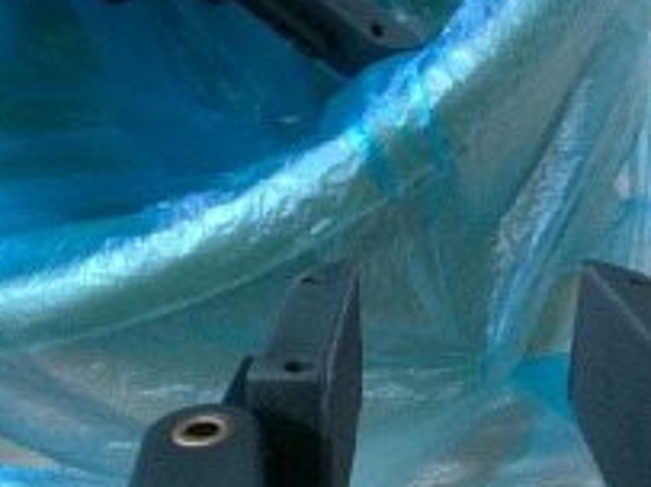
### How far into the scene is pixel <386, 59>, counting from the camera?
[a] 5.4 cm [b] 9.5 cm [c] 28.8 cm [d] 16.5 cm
[d]

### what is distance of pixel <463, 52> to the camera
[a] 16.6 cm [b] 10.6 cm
[b]

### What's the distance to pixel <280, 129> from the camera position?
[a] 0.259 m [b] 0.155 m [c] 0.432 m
[a]

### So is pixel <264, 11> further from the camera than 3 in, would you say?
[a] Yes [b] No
[a]

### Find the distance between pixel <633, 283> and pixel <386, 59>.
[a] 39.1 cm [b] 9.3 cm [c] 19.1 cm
[b]

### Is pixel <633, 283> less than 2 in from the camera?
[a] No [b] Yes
[a]

